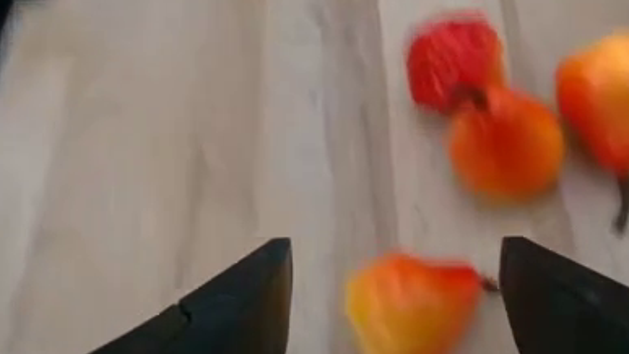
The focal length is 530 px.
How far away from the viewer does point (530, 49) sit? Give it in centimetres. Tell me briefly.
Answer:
Maybe 16.7 centimetres.
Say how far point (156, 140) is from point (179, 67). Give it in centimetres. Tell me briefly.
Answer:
Looks like 3.4 centimetres.
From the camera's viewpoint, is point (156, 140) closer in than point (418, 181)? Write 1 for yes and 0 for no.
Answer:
0
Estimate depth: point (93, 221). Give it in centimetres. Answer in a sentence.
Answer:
The depth is 19.6 centimetres.
